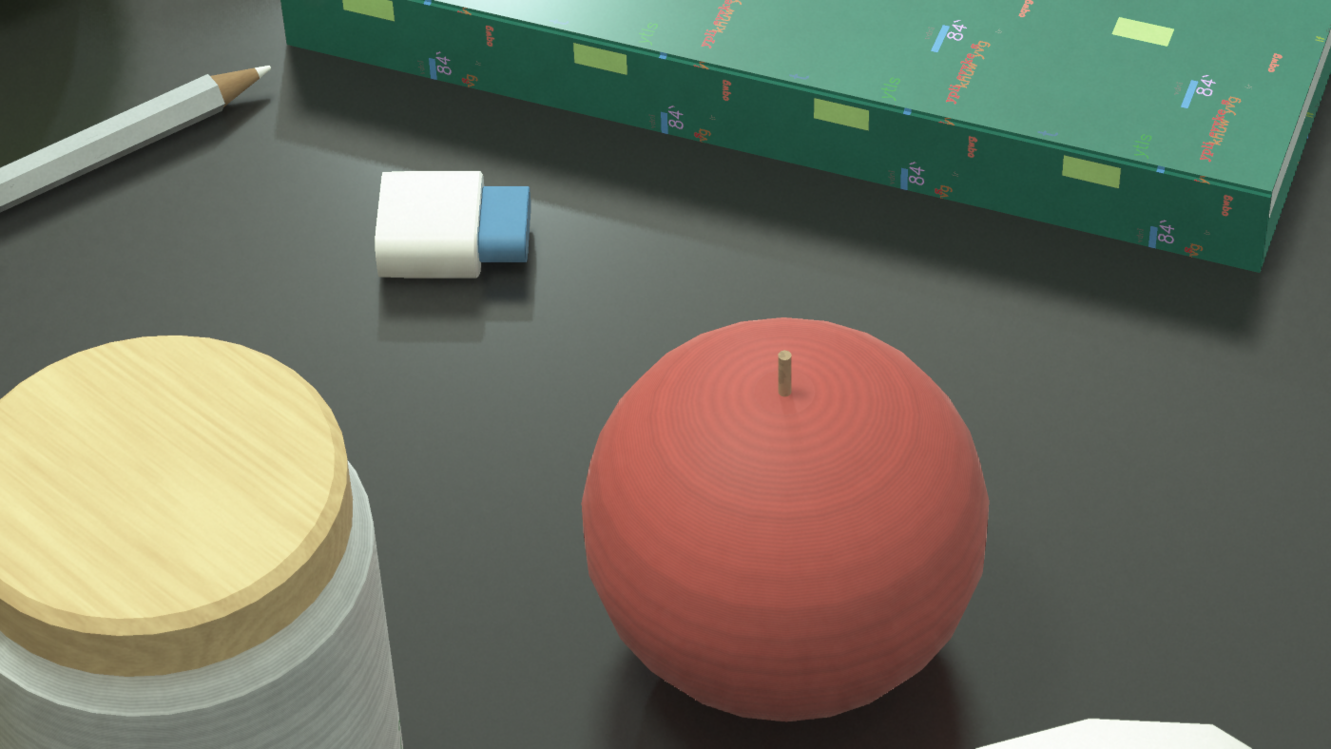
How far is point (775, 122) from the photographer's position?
2.662 ft

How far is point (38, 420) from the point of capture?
615 mm

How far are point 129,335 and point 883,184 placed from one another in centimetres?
17.5

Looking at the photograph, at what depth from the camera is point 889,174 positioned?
810 millimetres

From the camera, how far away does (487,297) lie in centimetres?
79.2

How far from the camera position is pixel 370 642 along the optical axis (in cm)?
62.5

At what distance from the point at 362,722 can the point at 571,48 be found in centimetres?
23.3

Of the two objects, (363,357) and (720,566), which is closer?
(720,566)

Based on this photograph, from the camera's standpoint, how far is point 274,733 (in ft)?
2.001

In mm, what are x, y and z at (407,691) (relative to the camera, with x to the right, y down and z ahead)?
(-52, 64, 718)

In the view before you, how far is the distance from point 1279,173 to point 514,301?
175mm

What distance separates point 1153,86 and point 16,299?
260 millimetres

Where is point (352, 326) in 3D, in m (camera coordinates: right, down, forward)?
(-0.070, -0.011, 0.787)

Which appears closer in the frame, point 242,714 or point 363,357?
point 242,714

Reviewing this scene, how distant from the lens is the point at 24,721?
2.001 ft

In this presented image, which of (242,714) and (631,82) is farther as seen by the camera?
(631,82)

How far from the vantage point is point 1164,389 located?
2.521 ft
